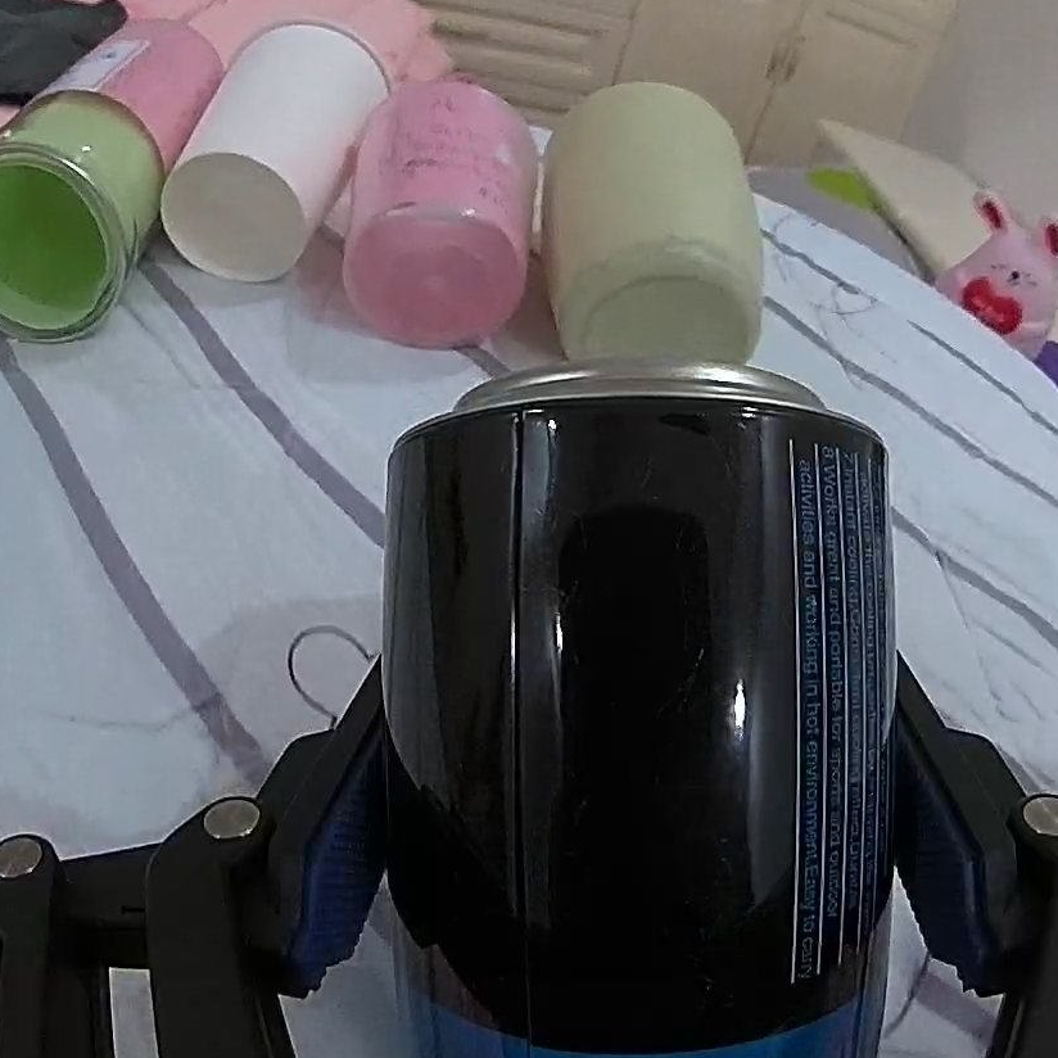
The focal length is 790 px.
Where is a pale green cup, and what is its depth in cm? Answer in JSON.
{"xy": [652, 227], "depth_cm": 21.5}
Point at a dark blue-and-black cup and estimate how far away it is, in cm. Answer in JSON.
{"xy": [638, 830], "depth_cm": 6.9}
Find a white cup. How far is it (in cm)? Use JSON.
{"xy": [272, 152], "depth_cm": 20.9}
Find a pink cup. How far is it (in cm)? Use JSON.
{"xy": [439, 213], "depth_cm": 20.7}
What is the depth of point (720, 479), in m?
0.08
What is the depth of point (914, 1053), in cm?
11.8
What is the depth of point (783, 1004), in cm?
6.5
